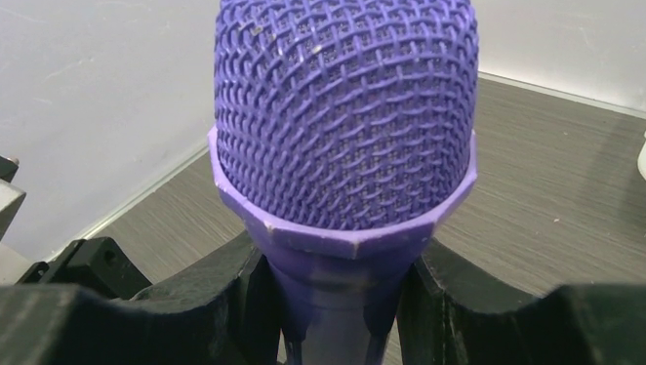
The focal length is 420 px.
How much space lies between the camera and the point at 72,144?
0.597 meters

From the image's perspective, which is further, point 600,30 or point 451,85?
point 600,30

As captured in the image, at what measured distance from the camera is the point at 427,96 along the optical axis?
0.065m

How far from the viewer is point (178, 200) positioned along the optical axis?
1.803 feet

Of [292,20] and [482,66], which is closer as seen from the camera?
[292,20]

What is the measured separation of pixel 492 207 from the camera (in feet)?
1.435

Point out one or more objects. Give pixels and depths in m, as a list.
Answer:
- purple microphone [344, 94]: 0.063 m

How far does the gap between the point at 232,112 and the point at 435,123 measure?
0.034 m

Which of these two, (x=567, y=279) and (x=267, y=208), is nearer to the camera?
(x=267, y=208)

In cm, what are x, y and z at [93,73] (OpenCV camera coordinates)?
(-30.8, -14.7, 57.8)

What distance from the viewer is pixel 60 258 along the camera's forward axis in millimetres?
193

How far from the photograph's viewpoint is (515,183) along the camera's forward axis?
45.0 centimetres

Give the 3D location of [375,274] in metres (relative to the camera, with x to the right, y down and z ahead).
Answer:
(0.011, 0.019, 0.085)

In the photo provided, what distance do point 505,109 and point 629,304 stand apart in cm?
55.6

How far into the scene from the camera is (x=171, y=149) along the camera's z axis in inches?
27.92

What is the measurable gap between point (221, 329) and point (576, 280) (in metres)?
0.383

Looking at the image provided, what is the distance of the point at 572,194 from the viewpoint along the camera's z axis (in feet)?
1.395
